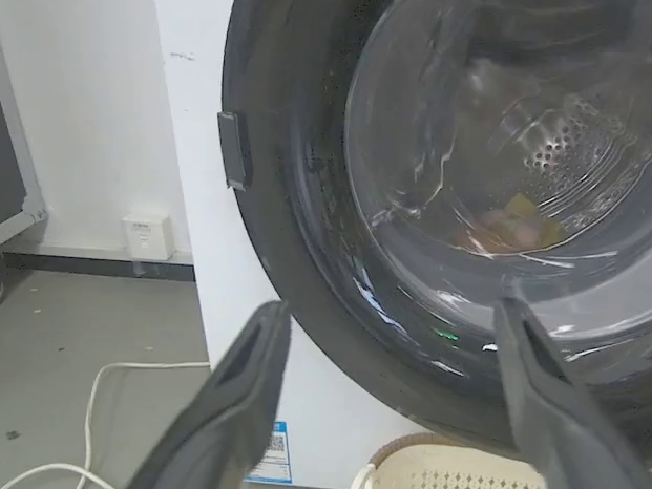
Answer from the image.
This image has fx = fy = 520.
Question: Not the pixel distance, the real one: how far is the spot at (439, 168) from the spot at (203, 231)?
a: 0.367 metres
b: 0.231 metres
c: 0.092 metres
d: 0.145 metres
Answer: b

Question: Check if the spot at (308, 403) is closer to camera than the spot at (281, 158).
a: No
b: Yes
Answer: a

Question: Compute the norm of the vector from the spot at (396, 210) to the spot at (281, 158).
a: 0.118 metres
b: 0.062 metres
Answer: a

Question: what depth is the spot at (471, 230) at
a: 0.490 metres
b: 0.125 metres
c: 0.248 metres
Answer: a

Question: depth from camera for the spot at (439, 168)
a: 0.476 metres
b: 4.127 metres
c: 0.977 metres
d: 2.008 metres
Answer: a

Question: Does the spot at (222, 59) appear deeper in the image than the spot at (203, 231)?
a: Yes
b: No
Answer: b

